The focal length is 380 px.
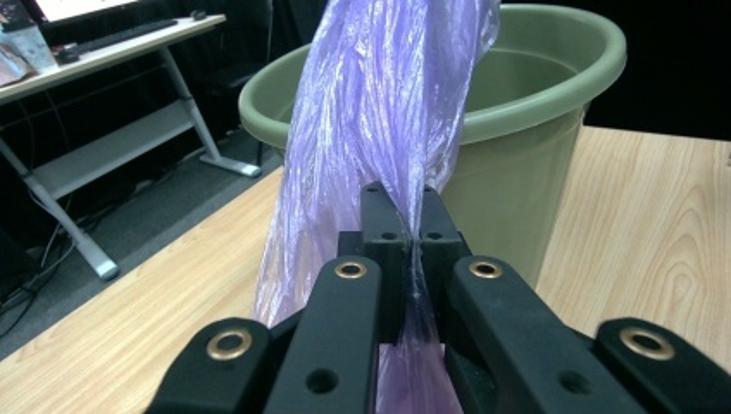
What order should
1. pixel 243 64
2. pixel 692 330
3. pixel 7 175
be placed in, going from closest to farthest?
pixel 692 330 < pixel 7 175 < pixel 243 64

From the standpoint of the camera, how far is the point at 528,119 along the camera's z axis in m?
0.145

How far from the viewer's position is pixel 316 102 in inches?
5.57

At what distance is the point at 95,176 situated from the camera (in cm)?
169.4

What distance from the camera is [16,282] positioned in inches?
57.39

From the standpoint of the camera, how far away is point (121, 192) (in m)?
1.952

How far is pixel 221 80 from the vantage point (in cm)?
193.1

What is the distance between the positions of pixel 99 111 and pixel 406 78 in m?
2.119

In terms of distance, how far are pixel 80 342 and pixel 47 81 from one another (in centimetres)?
120.7

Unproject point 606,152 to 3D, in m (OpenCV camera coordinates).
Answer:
(0.287, -0.065, 0.444)

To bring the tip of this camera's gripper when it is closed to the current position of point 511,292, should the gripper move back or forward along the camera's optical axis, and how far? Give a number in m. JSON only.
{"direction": "back", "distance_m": 0.046}

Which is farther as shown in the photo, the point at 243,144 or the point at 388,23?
the point at 243,144

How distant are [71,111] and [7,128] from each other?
0.236 m

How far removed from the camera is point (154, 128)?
6.111 feet

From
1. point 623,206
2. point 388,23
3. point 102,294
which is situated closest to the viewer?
point 388,23

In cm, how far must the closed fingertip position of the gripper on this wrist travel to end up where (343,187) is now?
2.5

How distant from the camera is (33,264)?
1.382 meters

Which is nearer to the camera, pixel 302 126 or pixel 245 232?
pixel 302 126

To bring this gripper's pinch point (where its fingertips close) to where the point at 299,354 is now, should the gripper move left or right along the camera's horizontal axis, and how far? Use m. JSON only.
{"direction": "left", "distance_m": 0.019}

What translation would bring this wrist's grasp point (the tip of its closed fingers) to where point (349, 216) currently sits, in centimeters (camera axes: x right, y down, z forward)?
(-1.5, -0.4, 1.0)

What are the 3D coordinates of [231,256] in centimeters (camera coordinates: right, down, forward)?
(-15.1, 5.5, 42.1)

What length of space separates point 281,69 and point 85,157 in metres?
1.835

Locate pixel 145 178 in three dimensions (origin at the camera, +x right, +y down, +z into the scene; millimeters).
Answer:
(-1218, -159, 2061)

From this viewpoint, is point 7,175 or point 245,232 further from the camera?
point 7,175

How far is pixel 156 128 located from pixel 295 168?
2.044 metres

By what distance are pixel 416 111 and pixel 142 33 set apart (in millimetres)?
1799

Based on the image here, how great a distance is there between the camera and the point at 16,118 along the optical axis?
1.529m
